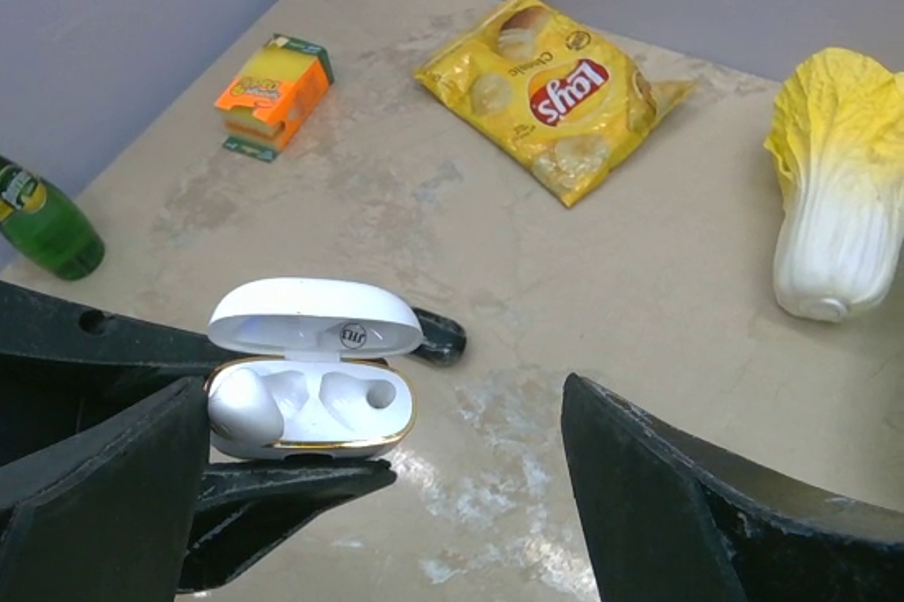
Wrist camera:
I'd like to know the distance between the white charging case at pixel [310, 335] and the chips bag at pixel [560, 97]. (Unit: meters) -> 0.548
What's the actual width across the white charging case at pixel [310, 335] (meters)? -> 0.043
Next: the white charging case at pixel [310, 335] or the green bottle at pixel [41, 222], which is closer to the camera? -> white charging case
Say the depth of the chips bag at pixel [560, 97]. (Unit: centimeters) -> 62.7
